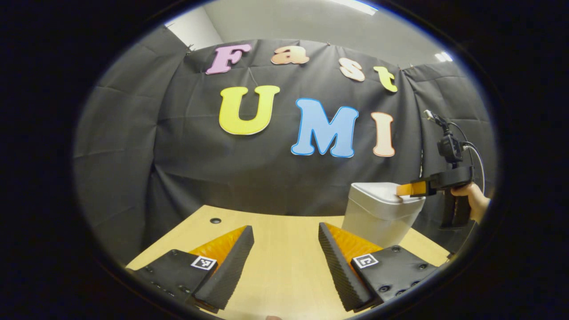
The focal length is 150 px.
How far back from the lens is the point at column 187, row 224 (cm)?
52.8 centimeters
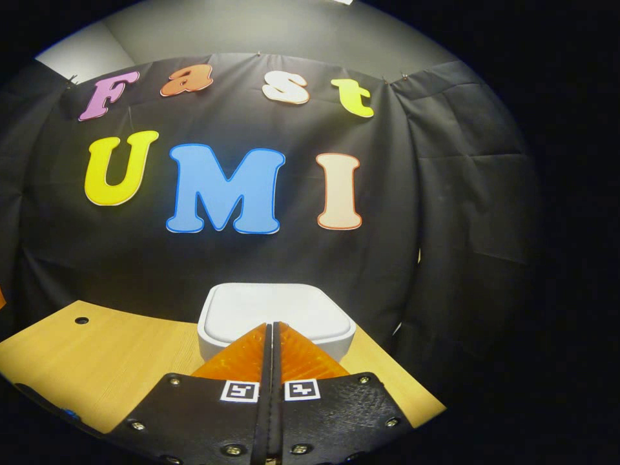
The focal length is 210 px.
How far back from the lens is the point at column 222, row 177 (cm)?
54.2 centimeters
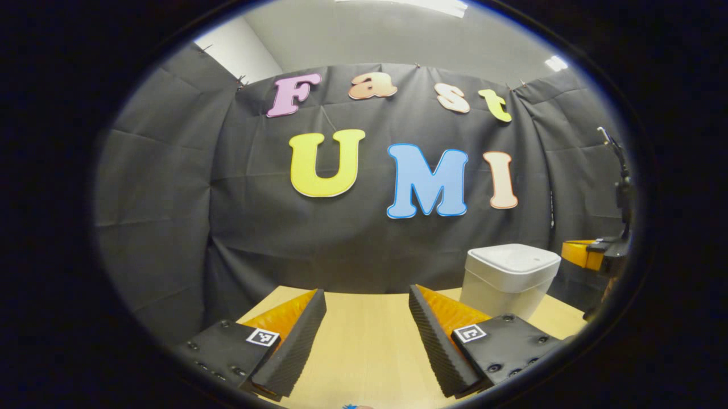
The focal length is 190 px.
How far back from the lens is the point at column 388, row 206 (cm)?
77.2 centimeters
